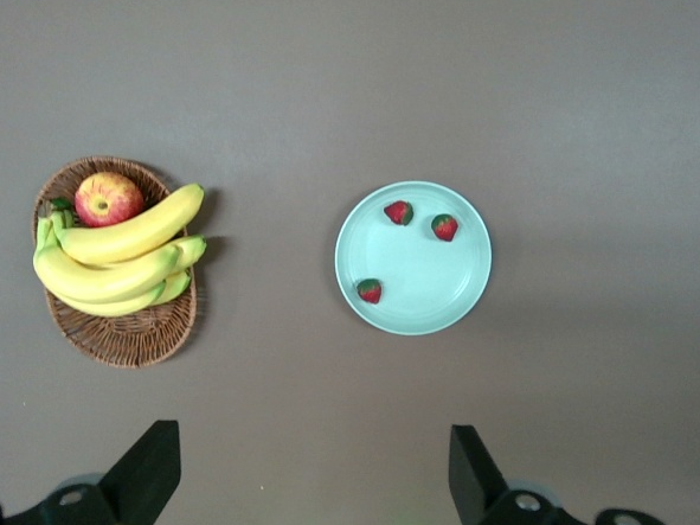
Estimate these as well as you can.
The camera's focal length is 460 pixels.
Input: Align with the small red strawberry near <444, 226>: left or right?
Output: Pretty sure it's right.
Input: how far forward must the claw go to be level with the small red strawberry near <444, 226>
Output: It's 417 mm.
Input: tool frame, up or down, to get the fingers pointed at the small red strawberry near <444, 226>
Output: Move up.
